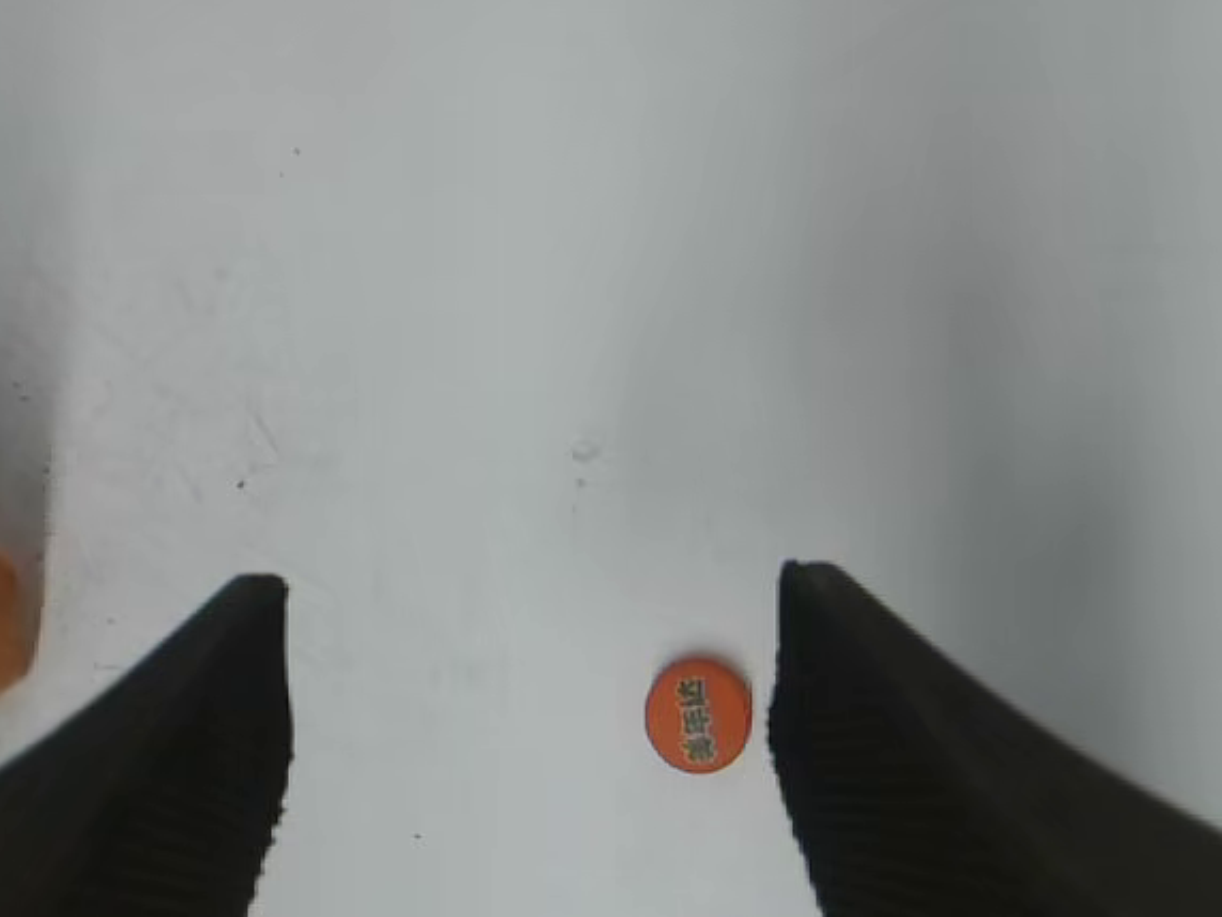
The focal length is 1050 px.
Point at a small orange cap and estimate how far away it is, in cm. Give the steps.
Position in the image: (697, 715)
Endpoints: (698, 657), (698, 772)
Apparent size = 772 - 657 = 115 px
Real size: about 3.0 cm
Distance from the camera = focal length * real size / apparent size = 1050 * 3.0 / 115 = 27.4 cm
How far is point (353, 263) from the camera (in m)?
0.325
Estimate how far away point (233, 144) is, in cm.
33.6
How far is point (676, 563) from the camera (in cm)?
29.7
